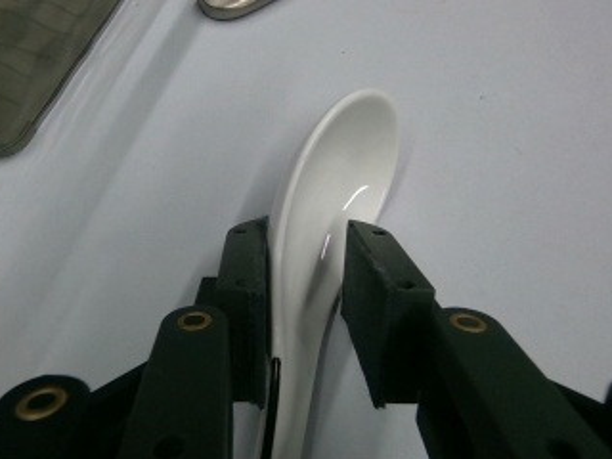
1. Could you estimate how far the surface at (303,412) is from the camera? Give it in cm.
10
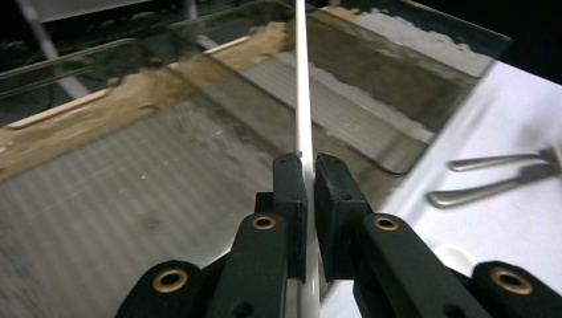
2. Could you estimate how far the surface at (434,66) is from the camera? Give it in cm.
30
